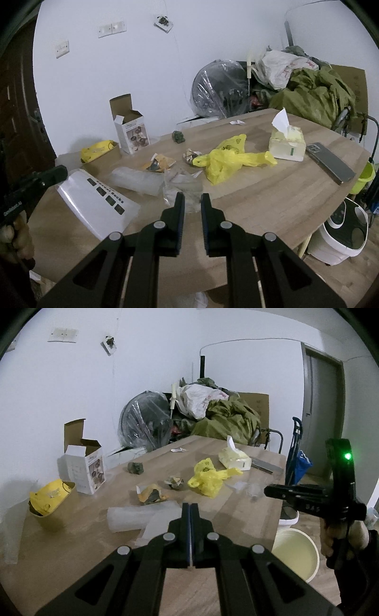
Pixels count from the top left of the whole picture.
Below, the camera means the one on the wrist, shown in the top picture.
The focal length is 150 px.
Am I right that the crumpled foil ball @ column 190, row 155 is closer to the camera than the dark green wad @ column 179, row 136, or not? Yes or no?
Yes
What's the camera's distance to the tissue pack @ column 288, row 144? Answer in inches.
10.9 inches
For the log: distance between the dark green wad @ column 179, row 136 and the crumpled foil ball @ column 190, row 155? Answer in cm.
17.4 centimetres
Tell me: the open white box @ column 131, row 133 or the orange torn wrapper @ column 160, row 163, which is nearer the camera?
The orange torn wrapper
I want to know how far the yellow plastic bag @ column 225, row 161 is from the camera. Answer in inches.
11.2 inches
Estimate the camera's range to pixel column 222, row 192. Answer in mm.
268 millimetres
